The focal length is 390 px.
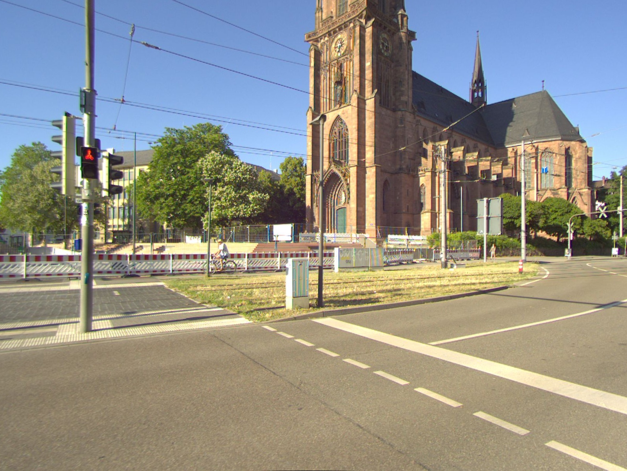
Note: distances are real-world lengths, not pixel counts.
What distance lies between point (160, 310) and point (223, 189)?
4242cm

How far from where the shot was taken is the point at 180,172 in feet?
200

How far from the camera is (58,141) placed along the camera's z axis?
22.0 feet

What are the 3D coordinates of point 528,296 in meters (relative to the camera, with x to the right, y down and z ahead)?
(6.54, 1.78, 11.79)

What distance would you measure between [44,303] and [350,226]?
43411mm

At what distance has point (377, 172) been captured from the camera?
52.4 metres

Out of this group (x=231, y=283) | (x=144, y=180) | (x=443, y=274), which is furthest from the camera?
(x=144, y=180)

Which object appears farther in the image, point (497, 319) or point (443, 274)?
point (443, 274)

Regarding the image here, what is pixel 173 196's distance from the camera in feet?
180

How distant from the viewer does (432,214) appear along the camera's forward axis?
55922 mm

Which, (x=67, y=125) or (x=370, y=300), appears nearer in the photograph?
(x=67, y=125)

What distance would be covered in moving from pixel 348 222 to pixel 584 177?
53949mm

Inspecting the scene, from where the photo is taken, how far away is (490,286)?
14.1 meters

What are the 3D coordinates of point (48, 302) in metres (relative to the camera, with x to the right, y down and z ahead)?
(-7.53, 1.82, 10.90)

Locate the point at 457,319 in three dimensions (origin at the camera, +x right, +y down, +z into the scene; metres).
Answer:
(3.01, 1.69, 8.08)

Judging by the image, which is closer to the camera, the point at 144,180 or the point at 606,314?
the point at 606,314

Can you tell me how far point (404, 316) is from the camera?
8493 millimetres

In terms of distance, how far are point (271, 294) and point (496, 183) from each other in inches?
2667

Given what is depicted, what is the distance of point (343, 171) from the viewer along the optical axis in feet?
180

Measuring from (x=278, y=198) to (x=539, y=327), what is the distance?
2737 inches

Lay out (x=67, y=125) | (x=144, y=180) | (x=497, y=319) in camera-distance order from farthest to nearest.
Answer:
(x=144, y=180) > (x=497, y=319) > (x=67, y=125)

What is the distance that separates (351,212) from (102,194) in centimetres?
4592

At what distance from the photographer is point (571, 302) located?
409 inches
